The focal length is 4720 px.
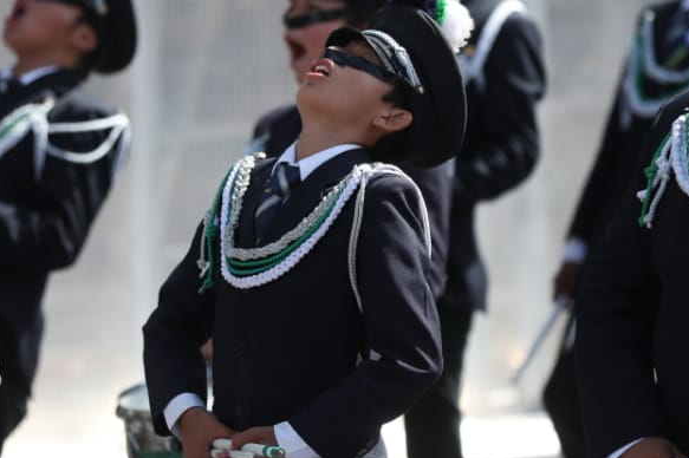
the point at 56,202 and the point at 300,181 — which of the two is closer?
the point at 300,181

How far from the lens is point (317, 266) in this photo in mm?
8949

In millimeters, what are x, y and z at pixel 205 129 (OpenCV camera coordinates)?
(-499, -357, 16859)

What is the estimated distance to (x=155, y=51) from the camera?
16.7m

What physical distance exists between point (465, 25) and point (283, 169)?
21.2 inches

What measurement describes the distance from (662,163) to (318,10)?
334 centimetres

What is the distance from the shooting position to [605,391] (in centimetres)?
864

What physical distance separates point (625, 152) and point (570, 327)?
0.68 meters

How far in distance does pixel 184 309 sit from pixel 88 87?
22.1ft

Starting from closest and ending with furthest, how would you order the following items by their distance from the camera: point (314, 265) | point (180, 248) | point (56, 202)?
1. point (314, 265)
2. point (56, 202)
3. point (180, 248)

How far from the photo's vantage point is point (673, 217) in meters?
8.57

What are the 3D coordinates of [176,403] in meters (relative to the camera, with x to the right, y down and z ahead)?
(-0.33, 0.34, 9.17)

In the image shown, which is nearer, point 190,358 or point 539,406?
point 190,358

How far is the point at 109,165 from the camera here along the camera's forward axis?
12410 millimetres

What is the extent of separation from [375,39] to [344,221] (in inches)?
19.8

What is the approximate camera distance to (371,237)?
8908 millimetres

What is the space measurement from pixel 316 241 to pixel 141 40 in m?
7.73

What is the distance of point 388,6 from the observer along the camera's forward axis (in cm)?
948

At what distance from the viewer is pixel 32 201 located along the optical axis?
12.2m

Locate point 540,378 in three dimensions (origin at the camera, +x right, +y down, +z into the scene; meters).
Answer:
(0.74, 0.57, 17.84)

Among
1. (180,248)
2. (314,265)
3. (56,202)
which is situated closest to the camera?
(314,265)

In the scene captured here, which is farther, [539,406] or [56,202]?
[539,406]

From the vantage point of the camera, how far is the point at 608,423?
338 inches
